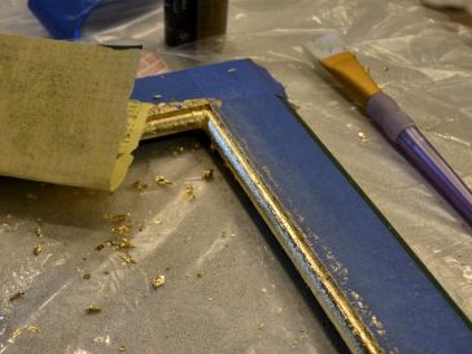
Operator: At what distance from the camera does the gold brush ferrule appear?
Robot: 19.7 inches.
Operator: Work out how far the paintbrush is from the camera's viewpoint.
Robot: 18.2 inches.
Operator: What's the 3D distance the paintbrush at pixel (415, 145) to the spot at pixel (59, 81)?
Robot: 7.2 inches.
Operator: The spot at pixel (59, 81) is how far from the camera?
Robot: 18.0 inches.
Operator: Can you tell how far the spot at pixel (322, 186) is from the camera?
Robot: 17.0 inches.
Operator: Guess how far the spot at pixel (191, 87) is from the lens.
Robot: 18.9 inches.
Operator: Is the camera more than 32 inches away from the spot at pixel (139, 214)?
Robot: Nope.
Operator: How far is the gold brush ferrule at pixel (350, 75) located from the spot at pixel (139, 214)?
Robot: 5.9 inches.
